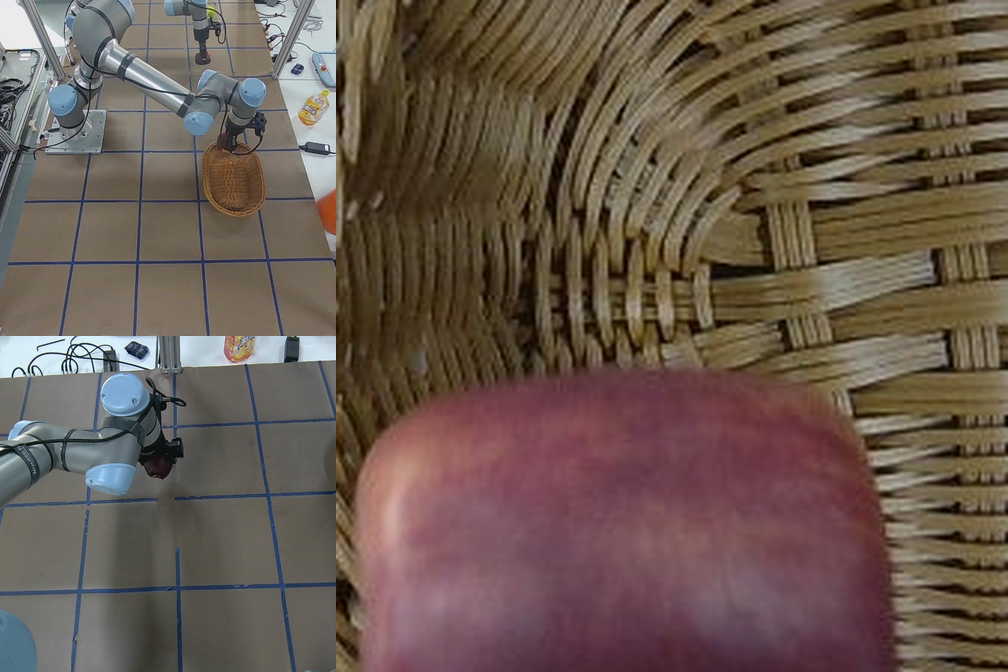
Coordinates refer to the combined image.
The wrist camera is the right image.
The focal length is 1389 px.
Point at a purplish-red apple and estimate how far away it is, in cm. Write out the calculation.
Location: (627, 643)
Opposite edges: (364, 669), (892, 647)
Apparent size = sqrt((892 - 364)**2 + (669 - 647)**2) = 528 px
Real size ~ 6.9 cm
Distance from the camera = focal length * real size / apparent size = 1389 * 6.9 / 528 = 18.2 cm
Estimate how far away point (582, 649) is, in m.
0.18
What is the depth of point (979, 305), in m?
0.26
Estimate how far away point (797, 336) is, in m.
0.27
